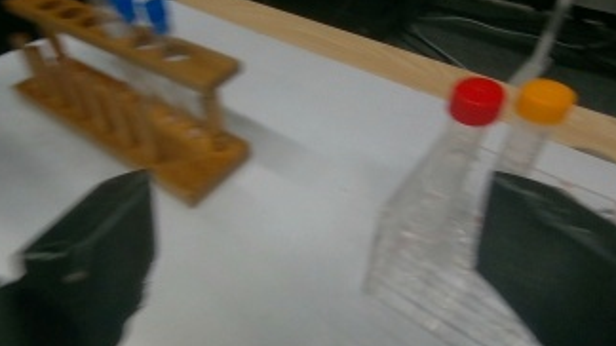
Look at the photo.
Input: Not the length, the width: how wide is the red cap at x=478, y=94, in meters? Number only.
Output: 0.019
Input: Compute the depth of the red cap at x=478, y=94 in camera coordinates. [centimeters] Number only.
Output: 16.4
